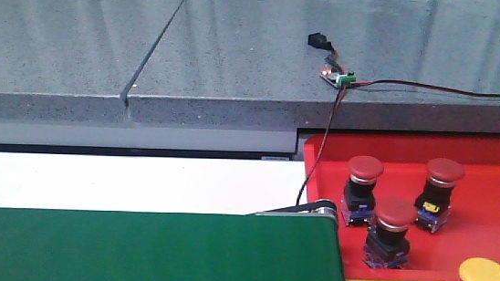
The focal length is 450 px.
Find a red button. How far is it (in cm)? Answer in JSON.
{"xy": [365, 167], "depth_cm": 47.0}
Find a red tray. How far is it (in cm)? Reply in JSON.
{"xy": [491, 223], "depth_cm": 50.9}
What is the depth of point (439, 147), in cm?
58.5
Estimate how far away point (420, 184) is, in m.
0.567
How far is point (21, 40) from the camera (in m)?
0.711
